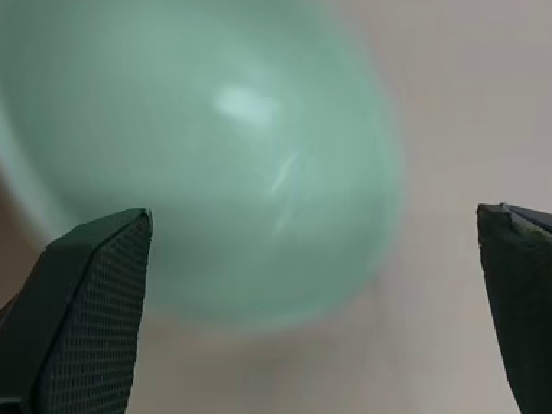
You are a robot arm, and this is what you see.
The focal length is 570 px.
[INFO] the surface at (265, 149) z-depth (inches): 9
[INFO] viewer distance to the surface at (377, 365) (inches): 10
[INFO] the surface at (262, 103) distance from lens (inches): 9
